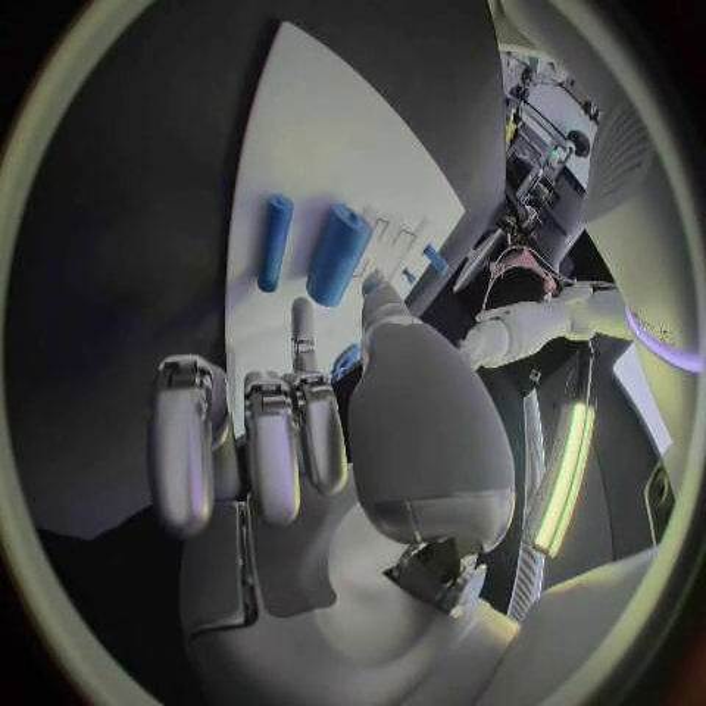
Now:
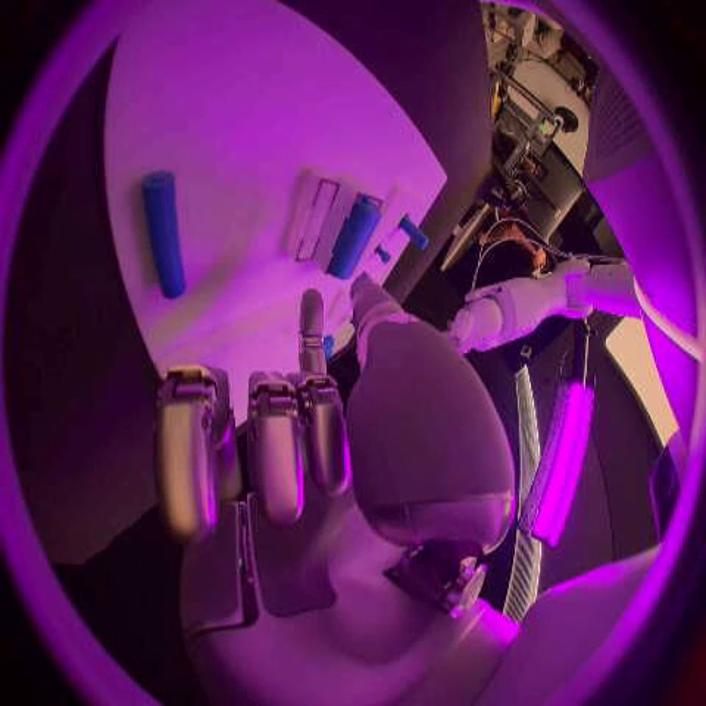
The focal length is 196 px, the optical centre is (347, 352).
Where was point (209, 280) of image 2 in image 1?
[284, 282]
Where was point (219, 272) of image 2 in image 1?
[292, 277]
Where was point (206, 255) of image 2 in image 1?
[287, 261]
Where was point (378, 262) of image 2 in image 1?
[404, 282]
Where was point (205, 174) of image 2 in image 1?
[301, 200]
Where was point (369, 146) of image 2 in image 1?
[409, 190]
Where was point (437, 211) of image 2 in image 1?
[454, 238]
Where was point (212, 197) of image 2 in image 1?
[302, 219]
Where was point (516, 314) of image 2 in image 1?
[523, 335]
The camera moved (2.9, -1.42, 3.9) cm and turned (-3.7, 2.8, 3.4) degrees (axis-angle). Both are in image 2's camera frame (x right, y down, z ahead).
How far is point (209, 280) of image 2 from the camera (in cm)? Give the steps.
Match in image 1: (284, 282)
Lens distortion: too large to triangulate
Depth ≈ 10.7 cm
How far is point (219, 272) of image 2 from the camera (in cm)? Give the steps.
Match in image 1: (292, 277)
Lens distortion: too large to triangulate
Depth ≈ 11.0 cm
